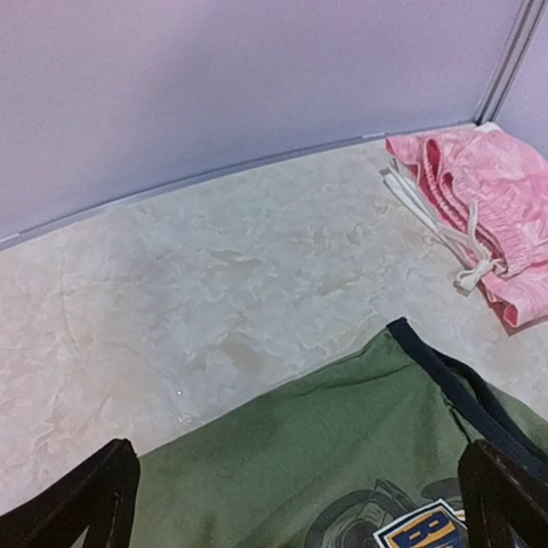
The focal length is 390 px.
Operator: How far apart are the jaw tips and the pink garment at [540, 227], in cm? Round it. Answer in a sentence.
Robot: The pink garment at [540, 227] is 41 cm away.
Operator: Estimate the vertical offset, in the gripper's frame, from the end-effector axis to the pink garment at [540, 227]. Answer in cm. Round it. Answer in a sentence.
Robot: It's 3 cm down.
